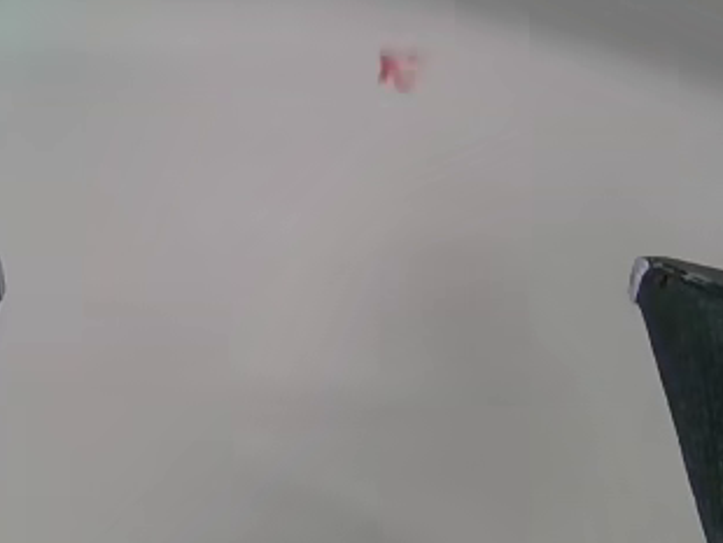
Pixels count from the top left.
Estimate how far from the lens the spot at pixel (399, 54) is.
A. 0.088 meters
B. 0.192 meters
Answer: B
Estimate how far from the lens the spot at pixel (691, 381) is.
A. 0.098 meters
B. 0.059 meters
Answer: A
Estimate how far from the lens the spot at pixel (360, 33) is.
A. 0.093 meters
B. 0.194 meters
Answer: B
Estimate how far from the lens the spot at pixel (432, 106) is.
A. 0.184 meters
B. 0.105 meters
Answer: A
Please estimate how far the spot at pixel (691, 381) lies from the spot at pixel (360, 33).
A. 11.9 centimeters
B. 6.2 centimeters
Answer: A
